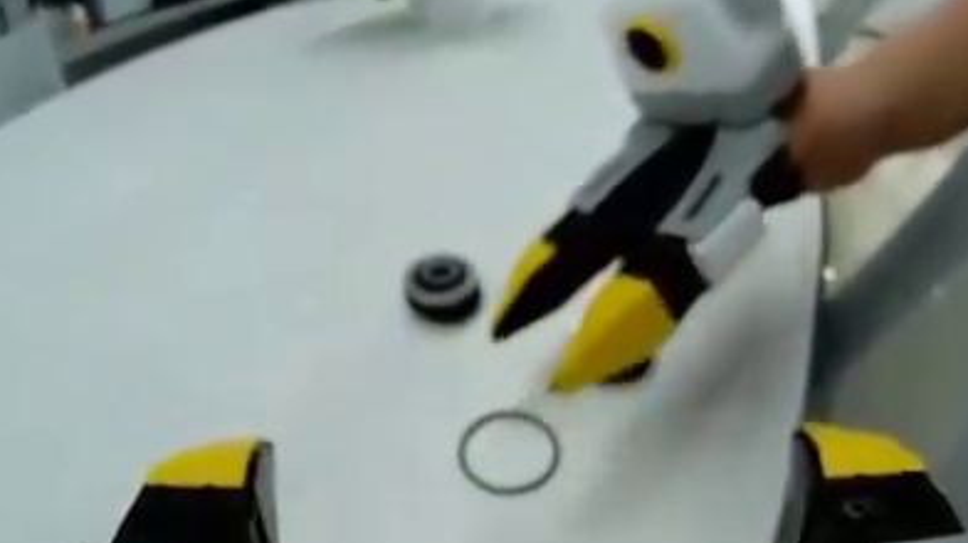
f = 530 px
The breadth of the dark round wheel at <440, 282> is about 4.0 cm.
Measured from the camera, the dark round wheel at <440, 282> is 27.9 cm away.
